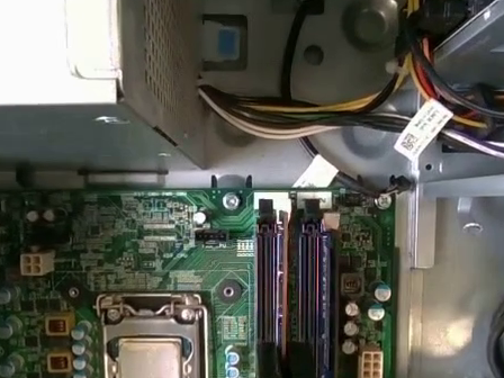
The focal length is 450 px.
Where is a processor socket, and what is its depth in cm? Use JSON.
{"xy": [154, 332], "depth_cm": 21.3}
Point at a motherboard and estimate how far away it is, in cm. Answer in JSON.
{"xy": [47, 309], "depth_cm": 21.5}
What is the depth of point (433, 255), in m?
0.232
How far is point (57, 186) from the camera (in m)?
0.215
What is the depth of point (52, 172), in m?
0.215
